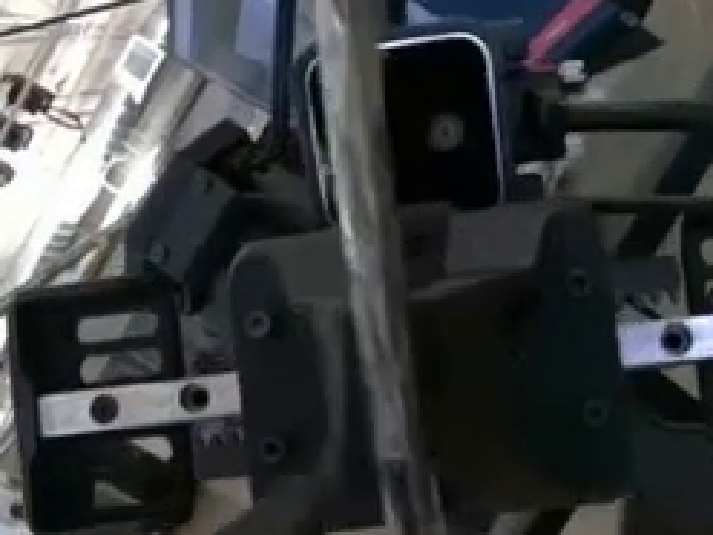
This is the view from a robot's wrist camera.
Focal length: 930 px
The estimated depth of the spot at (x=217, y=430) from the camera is 8 inches.
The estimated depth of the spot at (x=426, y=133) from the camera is 9 inches.
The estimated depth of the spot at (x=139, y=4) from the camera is 194 inches.
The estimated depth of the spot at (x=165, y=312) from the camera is 9 inches.
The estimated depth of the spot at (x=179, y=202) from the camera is 11 inches.
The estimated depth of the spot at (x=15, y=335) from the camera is 8 inches.
